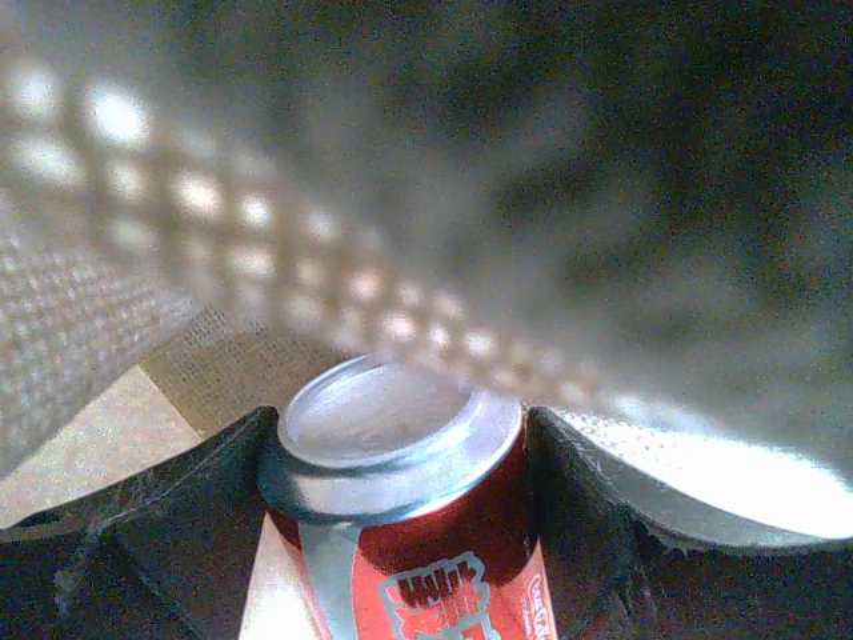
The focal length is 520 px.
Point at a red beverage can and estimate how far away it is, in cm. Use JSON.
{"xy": [395, 480], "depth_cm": 10.8}
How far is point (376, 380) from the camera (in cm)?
14.1
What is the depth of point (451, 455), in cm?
11.0
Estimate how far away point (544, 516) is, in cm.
11.3
